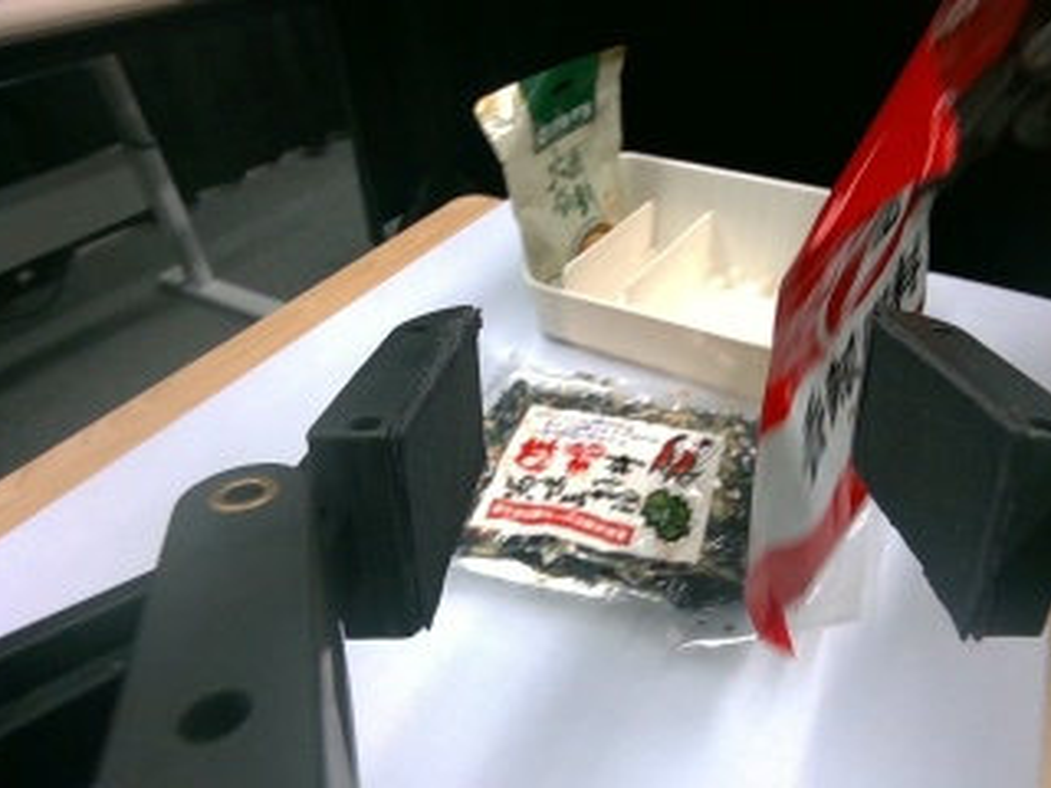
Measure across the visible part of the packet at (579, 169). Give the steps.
Actual span ≈ 12.5 cm
Endpoints: (545, 73), (603, 234)
Span in pixels = √((603 − 545)² + (234 − 73)²) = 171 px
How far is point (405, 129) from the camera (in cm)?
150.9
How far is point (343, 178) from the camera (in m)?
2.401
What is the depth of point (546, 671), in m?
0.321
